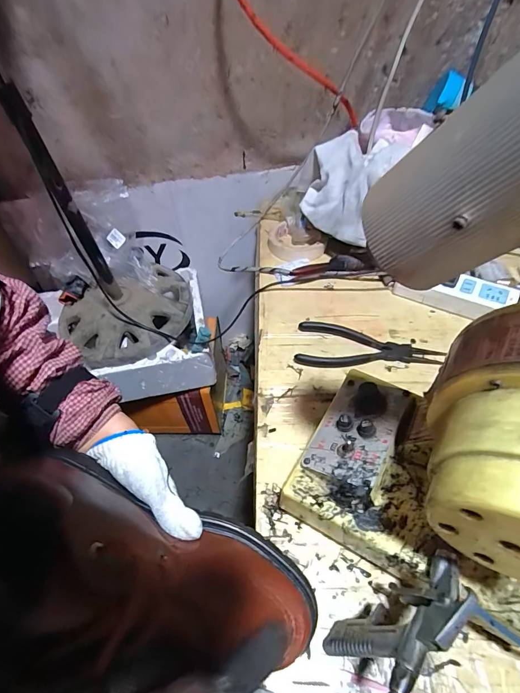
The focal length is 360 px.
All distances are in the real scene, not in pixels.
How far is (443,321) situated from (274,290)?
247 millimetres

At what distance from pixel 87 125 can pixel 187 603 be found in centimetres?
77.5

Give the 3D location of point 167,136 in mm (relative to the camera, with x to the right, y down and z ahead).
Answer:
(-175, -383, 713)

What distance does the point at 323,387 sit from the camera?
1.514ft

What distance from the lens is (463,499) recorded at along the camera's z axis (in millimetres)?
193

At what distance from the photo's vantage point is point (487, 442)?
0.663 feet

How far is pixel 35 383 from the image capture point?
0.316m

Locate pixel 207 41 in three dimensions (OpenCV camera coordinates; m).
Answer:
(-0.086, -0.472, 0.623)

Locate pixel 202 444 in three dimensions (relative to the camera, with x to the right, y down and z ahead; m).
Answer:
(-0.157, 0.272, 0.943)

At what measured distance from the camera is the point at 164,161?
2.428 ft

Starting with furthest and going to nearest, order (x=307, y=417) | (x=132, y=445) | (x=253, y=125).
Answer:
(x=253, y=125) → (x=307, y=417) → (x=132, y=445)

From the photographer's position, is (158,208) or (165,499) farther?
(158,208)

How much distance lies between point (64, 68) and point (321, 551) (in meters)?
0.802

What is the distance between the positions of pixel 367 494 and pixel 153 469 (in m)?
0.186

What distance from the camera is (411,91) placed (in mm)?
706

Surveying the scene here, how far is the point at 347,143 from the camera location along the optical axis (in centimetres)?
57.4

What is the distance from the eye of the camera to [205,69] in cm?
64.4

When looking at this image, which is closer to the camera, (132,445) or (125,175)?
(132,445)

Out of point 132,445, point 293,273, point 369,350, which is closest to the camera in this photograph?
point 132,445

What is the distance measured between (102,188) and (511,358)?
75.9 cm

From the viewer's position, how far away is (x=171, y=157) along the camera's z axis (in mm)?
738

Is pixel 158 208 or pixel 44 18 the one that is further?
pixel 158 208

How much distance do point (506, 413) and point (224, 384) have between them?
2.767ft
